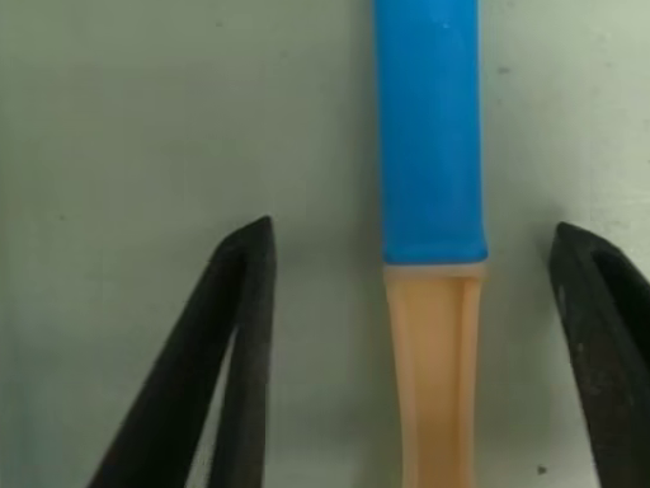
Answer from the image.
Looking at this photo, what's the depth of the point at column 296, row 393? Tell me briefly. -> Relative to the camera, the point at column 296, row 393 sits at a depth of 134mm.
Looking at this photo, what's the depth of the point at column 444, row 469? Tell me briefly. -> Relative to the camera, the point at column 444, row 469 sits at a depth of 124mm.
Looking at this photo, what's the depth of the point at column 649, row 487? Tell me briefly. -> Relative to the camera, the point at column 649, row 487 sits at a depth of 92mm.
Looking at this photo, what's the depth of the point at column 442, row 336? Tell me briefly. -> Relative to the camera, the point at column 442, row 336 sits at a depth of 120mm.
